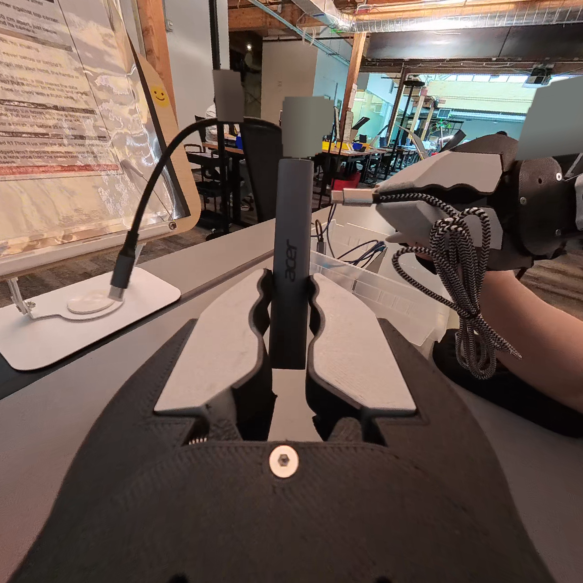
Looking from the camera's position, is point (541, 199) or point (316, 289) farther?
point (541, 199)

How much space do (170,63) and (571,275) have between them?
6.208 m

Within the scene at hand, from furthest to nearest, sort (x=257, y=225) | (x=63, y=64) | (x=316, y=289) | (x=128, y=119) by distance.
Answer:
(x=257, y=225) > (x=128, y=119) > (x=63, y=64) > (x=316, y=289)

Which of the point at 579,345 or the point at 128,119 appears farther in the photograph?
the point at 128,119

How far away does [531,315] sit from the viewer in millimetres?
277

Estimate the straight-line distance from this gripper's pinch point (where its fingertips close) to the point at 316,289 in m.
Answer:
0.035

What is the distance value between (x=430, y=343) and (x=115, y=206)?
508mm

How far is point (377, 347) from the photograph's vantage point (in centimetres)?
8.1

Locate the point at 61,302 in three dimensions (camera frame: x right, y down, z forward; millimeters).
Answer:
(-363, 18, 387)

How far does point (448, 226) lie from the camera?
0.136 metres

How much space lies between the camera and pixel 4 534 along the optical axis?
0.183 meters

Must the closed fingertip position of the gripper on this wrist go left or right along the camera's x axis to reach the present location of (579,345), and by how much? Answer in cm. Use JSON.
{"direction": "right", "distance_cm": 32.6}

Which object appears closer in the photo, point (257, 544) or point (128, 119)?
point (257, 544)

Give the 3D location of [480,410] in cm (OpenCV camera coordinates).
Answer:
(24.5, 15.4, 31.7)

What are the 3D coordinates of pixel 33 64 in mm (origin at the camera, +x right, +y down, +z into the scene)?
(-256, -225, 243)

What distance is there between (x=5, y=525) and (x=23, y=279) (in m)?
2.072

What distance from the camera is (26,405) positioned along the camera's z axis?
0.260 meters

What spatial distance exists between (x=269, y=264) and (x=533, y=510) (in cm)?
52.9

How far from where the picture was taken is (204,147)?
2.524 meters

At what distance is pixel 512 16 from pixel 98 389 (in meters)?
6.583

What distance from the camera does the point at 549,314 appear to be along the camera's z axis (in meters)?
0.280

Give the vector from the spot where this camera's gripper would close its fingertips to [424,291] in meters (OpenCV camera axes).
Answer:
(0.093, 0.009, 0.026)

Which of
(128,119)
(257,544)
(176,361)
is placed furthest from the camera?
(128,119)

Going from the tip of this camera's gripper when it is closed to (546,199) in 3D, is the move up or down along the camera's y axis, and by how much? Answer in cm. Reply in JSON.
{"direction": "up", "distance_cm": 5.6}

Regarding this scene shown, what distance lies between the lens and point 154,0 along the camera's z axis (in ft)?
6.680

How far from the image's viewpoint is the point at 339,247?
0.614 meters

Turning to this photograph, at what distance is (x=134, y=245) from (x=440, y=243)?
251 mm
